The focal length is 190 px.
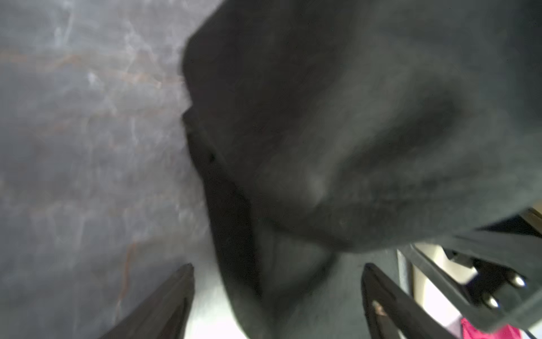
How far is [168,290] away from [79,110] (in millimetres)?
82

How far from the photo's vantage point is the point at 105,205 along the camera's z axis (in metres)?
0.083

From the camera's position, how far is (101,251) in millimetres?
81

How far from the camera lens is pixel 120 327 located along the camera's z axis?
6.2 centimetres

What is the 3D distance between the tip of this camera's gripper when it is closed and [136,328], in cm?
5.6

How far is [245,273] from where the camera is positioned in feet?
0.365

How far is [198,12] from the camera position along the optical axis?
0.390ft

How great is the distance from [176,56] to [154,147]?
0.166 feet

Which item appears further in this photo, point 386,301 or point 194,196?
point 194,196

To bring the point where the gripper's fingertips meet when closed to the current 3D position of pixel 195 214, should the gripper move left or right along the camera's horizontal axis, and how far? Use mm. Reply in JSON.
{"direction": "left", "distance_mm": 43}

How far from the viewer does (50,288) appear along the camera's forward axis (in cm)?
7.1

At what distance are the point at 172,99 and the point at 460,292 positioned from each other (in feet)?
0.660

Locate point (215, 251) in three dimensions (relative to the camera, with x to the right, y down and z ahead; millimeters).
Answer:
(-32, 45, 107)

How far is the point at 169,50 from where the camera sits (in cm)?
10.7

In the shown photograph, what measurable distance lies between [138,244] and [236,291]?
5.7cm

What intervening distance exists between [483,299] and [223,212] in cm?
15.8

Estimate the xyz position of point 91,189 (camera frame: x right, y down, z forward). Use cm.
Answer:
(-7.8, 0.9, 8.1)

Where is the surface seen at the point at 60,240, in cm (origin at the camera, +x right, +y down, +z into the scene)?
(-8.3, 2.7, 7.4)

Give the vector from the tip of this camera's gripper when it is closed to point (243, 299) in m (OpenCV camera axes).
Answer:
(-0.017, 0.021, 0.015)

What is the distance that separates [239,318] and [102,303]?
6.7 centimetres

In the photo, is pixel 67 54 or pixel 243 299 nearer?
pixel 67 54

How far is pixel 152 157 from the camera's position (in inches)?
3.77

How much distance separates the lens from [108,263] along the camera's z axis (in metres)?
0.081

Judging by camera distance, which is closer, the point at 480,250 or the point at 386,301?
the point at 386,301

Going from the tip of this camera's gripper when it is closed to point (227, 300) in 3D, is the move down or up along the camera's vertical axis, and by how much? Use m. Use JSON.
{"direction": "down", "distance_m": 0.020}
